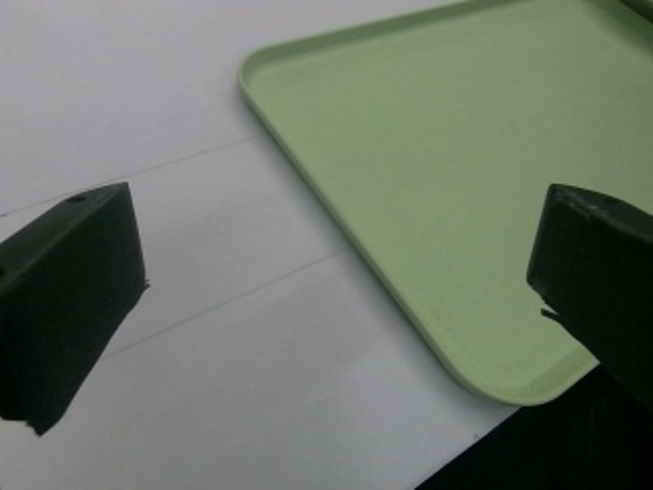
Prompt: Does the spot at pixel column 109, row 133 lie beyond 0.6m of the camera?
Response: No

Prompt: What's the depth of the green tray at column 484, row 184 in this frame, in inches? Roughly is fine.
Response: Estimated at 11in.

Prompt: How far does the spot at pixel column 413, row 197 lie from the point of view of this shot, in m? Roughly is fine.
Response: Somewhere near 0.26m.

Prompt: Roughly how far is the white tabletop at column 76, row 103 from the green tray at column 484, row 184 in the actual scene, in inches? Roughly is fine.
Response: Around 10in, point to point.

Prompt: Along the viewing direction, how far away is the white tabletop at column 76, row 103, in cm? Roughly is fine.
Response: Looks like 25cm.

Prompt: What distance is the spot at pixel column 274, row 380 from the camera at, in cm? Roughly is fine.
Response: Somewhere near 19cm.

